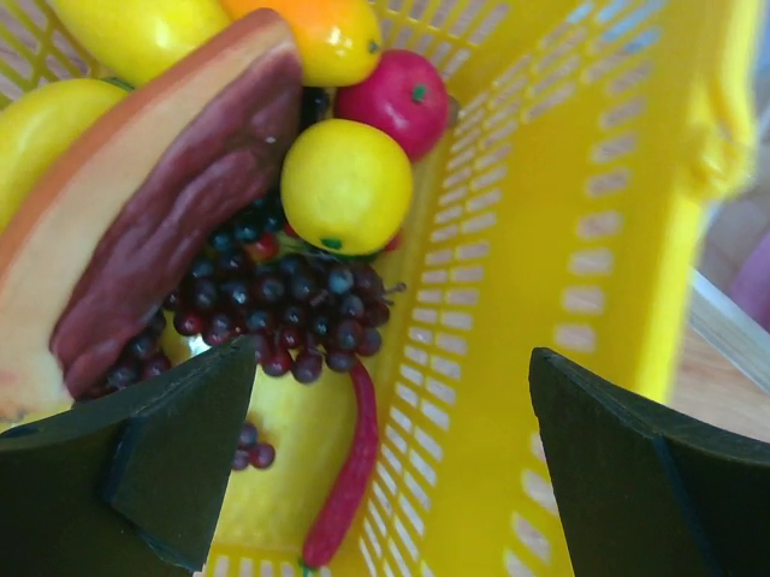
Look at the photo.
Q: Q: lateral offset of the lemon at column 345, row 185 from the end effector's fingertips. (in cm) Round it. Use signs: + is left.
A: +3
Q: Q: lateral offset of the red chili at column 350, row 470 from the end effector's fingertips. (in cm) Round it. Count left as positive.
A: +3
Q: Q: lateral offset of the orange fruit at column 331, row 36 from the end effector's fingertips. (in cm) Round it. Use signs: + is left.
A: +4
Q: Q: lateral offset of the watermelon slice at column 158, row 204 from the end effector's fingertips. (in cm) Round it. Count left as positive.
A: +12
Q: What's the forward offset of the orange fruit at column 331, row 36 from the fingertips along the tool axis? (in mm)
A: 193
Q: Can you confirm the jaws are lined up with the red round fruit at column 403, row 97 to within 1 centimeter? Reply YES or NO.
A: NO.
